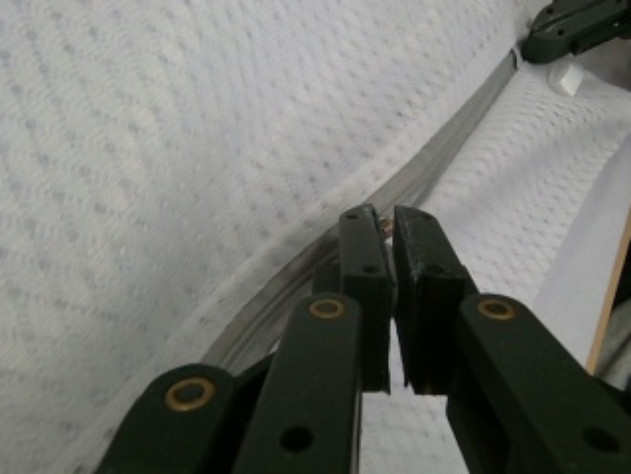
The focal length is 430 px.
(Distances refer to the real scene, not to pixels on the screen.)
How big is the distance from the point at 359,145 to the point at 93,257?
0.085 m

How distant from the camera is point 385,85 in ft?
0.517

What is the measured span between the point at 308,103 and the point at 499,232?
0.090m

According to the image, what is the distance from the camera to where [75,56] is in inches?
4.37

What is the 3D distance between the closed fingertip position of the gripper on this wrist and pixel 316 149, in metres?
0.044

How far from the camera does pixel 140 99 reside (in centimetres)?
11.6

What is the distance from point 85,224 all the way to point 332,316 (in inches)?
2.68

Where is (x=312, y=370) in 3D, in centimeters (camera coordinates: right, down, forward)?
(0.0, 1.8, 6.0)

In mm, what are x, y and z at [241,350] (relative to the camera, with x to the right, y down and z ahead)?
(-17, 26, 101)

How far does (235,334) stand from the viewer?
101 millimetres

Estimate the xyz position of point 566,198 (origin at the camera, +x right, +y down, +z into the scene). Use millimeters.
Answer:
(112, -17, 183)

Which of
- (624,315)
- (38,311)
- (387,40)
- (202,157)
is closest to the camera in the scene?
(38,311)

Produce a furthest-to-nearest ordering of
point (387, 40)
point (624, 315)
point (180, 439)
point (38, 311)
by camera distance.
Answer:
point (624, 315) > point (387, 40) > point (38, 311) > point (180, 439)

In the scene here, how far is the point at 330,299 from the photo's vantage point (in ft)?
0.248

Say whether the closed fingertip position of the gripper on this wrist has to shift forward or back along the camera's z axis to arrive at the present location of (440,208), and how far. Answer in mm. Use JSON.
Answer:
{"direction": "forward", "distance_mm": 45}

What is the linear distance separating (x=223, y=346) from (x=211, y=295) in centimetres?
1.8

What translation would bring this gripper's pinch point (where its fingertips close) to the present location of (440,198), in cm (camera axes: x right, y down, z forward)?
(3.0, -1.6, 4.7)

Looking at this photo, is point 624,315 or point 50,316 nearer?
point 50,316

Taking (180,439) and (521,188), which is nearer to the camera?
(180,439)

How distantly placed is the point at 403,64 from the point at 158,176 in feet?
0.339

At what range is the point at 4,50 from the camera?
104 millimetres

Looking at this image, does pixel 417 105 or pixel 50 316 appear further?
pixel 417 105

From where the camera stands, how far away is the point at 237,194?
0.125m

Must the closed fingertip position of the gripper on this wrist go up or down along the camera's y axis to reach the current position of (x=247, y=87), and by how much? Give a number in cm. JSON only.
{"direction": "up", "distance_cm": 4.7}

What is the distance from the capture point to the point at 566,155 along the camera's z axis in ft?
0.614

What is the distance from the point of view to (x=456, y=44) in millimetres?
180

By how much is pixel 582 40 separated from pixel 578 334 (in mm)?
135
